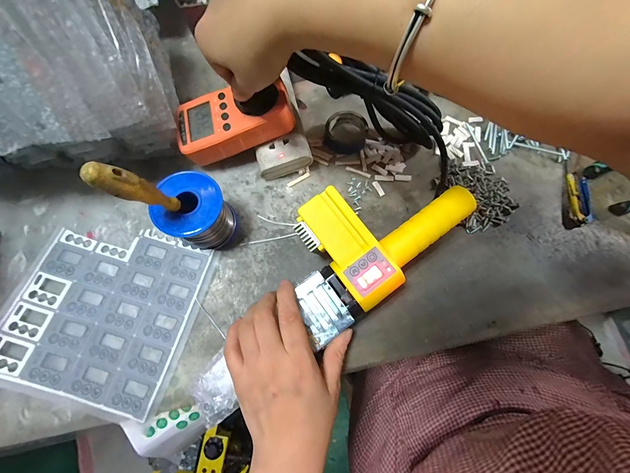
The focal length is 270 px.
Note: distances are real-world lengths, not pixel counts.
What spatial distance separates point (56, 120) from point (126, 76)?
0.066 meters

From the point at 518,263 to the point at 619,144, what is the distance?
204mm

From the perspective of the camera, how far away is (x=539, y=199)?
0.331 metres

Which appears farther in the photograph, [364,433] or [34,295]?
[364,433]

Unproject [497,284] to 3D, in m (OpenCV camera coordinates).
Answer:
(0.201, 0.053, 0.301)

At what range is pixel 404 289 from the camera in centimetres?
29.7

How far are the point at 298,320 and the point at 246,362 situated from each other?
0.055 metres

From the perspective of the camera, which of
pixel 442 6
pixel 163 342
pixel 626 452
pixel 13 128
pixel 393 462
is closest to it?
pixel 442 6

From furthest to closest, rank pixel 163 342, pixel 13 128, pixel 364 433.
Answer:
pixel 364 433 > pixel 163 342 > pixel 13 128

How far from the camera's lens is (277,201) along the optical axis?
1.061ft

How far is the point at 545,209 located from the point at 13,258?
1.996ft

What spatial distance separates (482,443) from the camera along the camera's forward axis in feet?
0.757

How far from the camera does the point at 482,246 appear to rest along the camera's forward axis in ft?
1.024

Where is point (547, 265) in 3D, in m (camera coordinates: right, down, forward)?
(0.265, 0.033, 0.310)

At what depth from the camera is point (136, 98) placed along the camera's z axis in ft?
0.802

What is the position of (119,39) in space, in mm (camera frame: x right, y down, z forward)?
(-180, -181, 252)

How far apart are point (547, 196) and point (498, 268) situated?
0.383ft

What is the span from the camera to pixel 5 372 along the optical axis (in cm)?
25.5

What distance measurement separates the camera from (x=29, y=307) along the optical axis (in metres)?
0.275

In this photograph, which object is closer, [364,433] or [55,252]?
[55,252]

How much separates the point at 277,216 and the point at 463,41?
0.756 feet

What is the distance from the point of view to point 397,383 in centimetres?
42.2

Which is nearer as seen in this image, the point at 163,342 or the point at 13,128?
the point at 13,128
